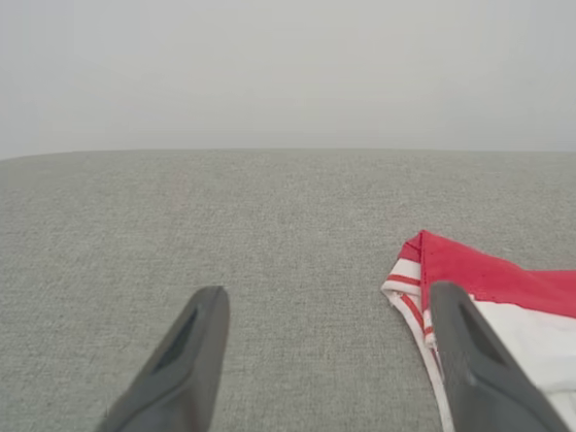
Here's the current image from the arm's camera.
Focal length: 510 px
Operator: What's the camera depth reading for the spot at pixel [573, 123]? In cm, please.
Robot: 62.4
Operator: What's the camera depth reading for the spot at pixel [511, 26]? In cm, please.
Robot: 57.4
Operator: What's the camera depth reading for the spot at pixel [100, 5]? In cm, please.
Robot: 60.0
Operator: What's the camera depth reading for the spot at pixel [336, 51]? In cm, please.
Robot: 60.5
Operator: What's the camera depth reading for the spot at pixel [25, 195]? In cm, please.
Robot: 40.6
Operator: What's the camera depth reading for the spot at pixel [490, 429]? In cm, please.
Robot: 7.1
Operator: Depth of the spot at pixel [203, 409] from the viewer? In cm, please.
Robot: 8.4
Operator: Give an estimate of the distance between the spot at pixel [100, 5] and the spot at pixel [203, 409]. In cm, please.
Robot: 61.4
